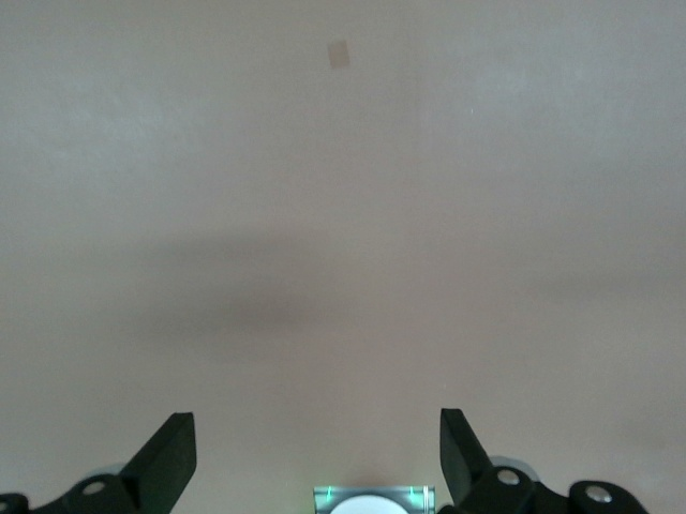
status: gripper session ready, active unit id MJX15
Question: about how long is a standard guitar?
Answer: a standard full-size guitar is about one metre long.

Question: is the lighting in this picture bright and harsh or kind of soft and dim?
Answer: soft and a bit dim

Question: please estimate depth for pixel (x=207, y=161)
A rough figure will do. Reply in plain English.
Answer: Roughly 21 in from the viewpoint.

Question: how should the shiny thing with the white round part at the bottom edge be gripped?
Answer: gently, from its sides

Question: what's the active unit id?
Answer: MJX15

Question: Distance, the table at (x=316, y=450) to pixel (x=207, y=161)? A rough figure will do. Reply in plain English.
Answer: Just about 18 in.

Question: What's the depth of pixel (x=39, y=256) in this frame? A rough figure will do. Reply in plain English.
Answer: It's about 23 in away.

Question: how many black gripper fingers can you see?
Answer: there are two black gripper fingers.

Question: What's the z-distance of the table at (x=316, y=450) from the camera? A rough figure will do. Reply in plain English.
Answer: The camera is 26 in from the table at (x=316, y=450).

